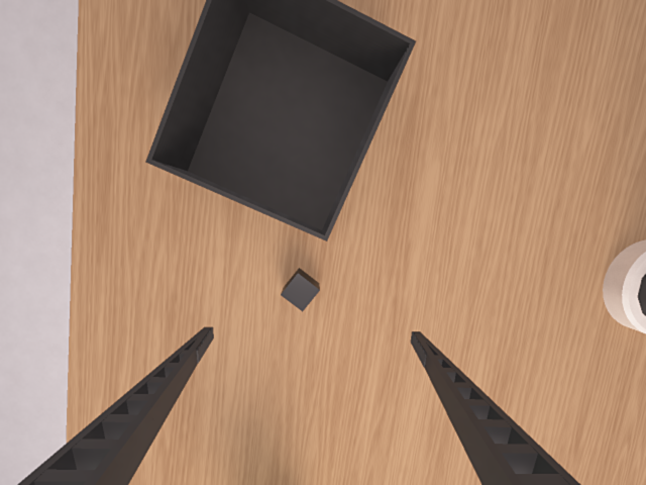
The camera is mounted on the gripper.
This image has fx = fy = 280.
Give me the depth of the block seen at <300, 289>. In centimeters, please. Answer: 23.6 cm
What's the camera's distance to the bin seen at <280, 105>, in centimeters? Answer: 23.9 cm
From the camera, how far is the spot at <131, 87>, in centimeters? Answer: 23.5 cm
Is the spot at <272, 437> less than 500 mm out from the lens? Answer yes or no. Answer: yes
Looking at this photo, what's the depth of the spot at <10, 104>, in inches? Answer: 40.8 in
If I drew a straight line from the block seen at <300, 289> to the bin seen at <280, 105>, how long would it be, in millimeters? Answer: 157 mm
